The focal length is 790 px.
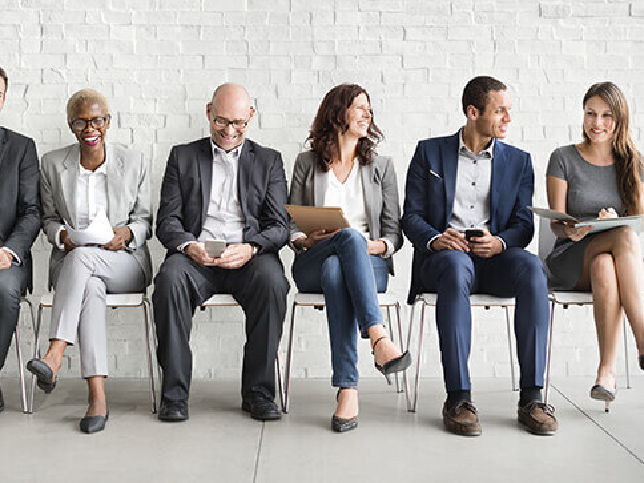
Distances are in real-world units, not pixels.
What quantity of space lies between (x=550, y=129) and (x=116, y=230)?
88.0 inches

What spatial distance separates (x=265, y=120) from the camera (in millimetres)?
4042

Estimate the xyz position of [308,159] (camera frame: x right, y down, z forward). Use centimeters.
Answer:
(-6, -38, 366)

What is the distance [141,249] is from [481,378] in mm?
1827

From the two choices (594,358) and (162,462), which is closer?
(162,462)

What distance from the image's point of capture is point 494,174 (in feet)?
11.5

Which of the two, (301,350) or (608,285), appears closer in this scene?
(608,285)

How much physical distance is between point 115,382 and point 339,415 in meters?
1.41

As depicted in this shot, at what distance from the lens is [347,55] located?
4060 mm

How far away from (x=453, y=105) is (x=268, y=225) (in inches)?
47.8

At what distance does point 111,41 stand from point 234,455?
91.0 inches

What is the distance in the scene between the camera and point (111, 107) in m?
4.03

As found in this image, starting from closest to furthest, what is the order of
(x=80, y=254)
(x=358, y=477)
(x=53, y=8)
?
1. (x=358, y=477)
2. (x=80, y=254)
3. (x=53, y=8)

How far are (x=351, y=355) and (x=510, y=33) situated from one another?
197 cm

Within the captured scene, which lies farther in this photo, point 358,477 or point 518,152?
point 518,152

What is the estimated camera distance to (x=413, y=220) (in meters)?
3.55

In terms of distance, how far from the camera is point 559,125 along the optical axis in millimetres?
4116

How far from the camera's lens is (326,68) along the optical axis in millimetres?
4052

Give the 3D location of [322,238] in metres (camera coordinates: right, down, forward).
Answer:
(0.00, -0.01, 3.41)

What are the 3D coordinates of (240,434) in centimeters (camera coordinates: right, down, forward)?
(-31, 73, 300)

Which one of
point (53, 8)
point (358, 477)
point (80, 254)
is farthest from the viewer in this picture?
point (53, 8)

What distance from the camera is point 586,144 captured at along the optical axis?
365 cm

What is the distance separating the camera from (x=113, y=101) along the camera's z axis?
159 inches
